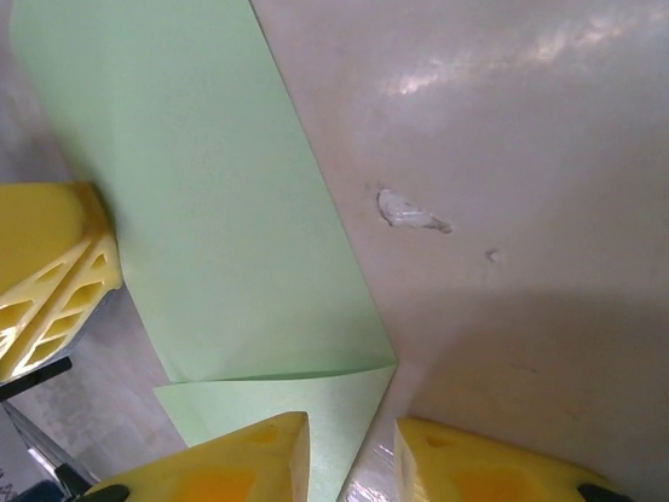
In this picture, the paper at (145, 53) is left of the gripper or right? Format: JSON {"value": "left"}
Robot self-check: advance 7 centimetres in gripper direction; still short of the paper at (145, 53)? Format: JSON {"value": false}
